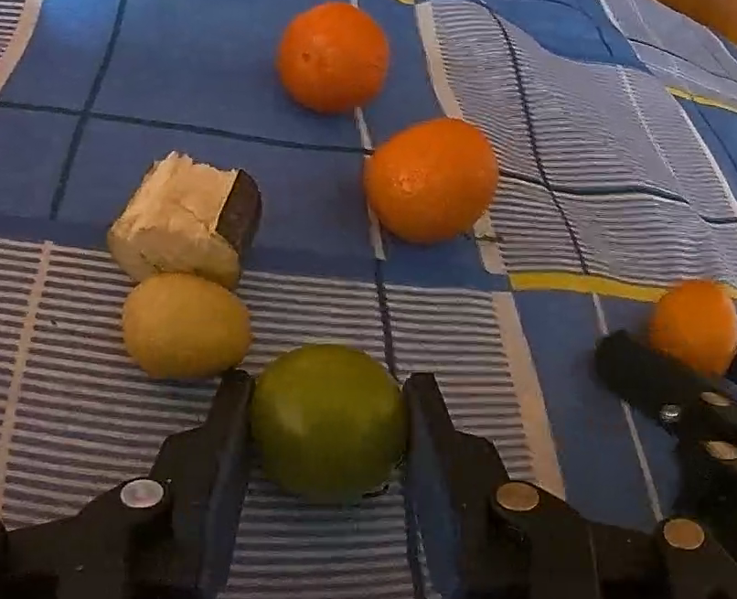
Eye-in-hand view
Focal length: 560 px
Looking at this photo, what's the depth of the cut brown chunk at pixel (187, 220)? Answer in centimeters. Roughly 12 centimeters from the viewpoint.
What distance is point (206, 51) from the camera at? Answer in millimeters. Roughly 185 millimeters from the viewpoint.
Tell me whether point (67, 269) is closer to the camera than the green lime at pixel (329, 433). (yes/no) no
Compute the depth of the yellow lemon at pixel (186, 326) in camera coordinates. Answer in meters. It's roughly 0.11 meters from the lens.
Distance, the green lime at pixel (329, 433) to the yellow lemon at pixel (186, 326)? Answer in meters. 0.04 meters
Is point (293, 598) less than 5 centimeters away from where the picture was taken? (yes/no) no
